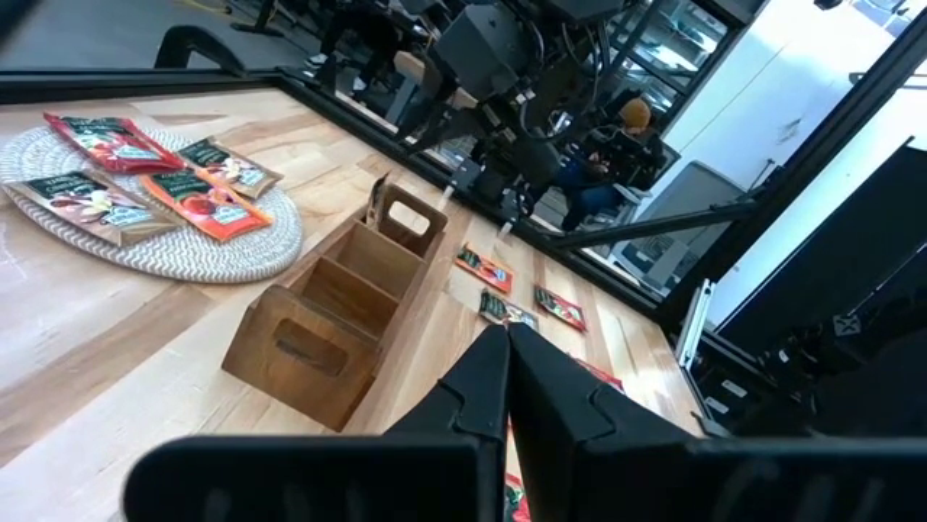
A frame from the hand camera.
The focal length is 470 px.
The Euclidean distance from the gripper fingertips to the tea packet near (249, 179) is 15 inches.
